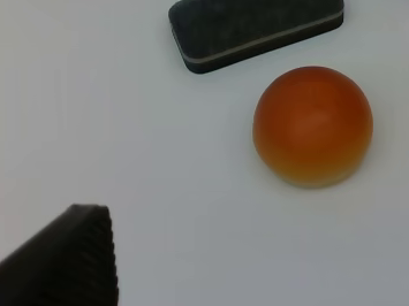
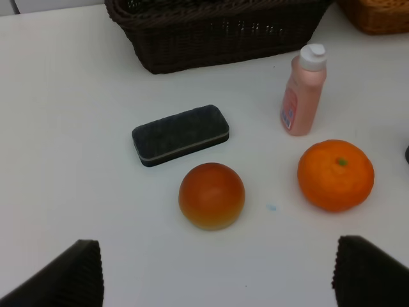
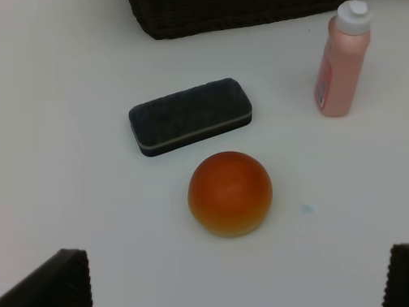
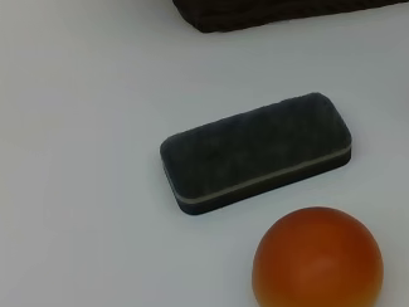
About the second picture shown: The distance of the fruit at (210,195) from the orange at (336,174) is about 11.4 cm.
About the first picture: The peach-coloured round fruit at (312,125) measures 6.1 cm across.
